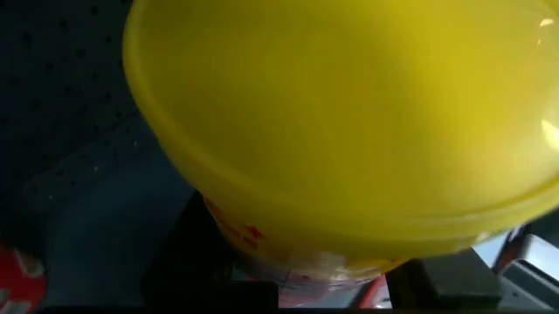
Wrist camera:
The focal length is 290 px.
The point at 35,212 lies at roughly 292 millimeters from the camera.
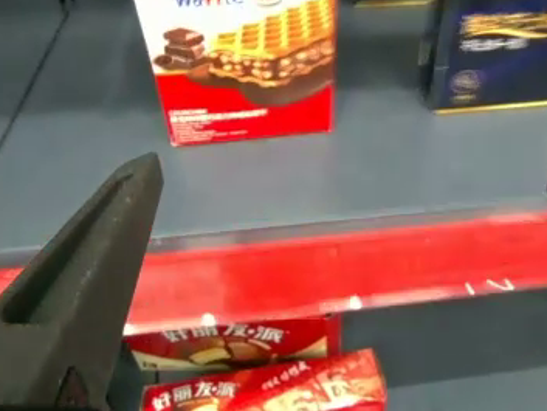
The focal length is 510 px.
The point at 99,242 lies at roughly 100 millimeters from the camera.
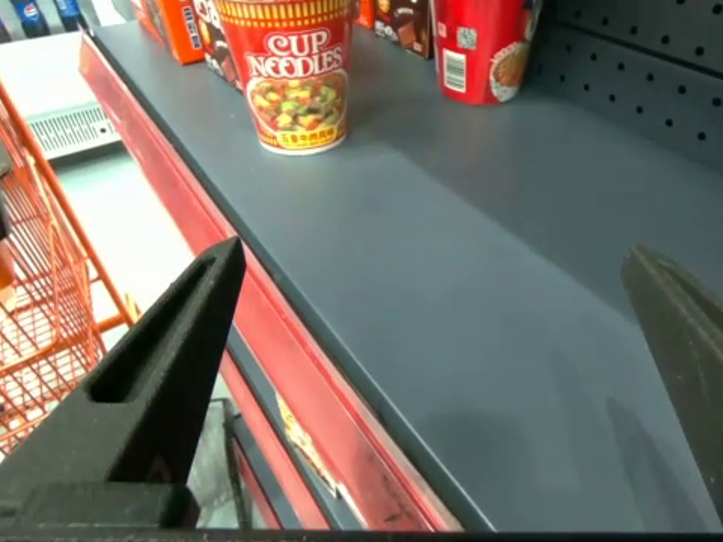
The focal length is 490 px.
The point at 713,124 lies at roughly 325 millimeters from the camera.
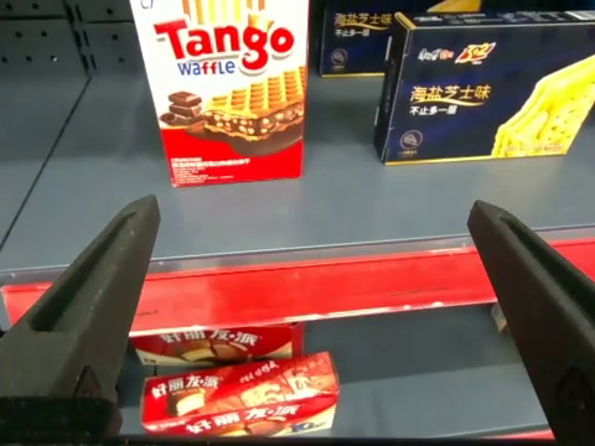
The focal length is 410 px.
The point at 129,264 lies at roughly 103 millimeters from the camera.
